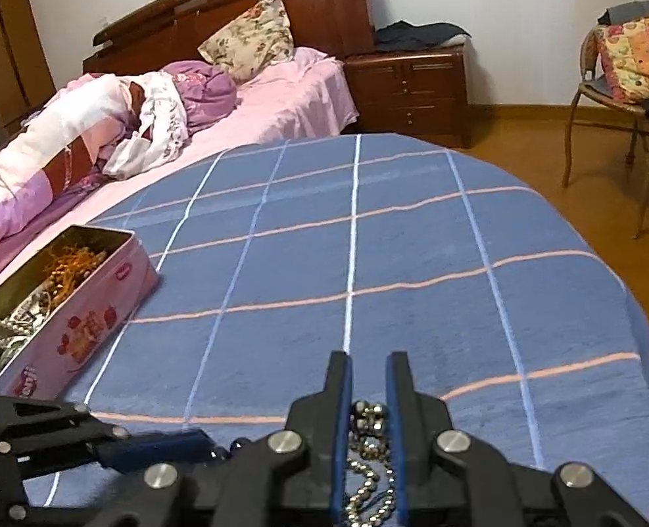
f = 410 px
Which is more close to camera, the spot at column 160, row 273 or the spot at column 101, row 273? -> spot at column 101, row 273
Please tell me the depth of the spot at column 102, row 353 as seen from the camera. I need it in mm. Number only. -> 274
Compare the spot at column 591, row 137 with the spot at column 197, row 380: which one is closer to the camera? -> spot at column 197, row 380
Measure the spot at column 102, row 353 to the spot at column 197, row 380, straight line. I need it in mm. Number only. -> 102
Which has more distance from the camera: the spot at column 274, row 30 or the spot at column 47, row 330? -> spot at column 274, row 30
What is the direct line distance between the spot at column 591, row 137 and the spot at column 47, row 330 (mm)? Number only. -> 2089
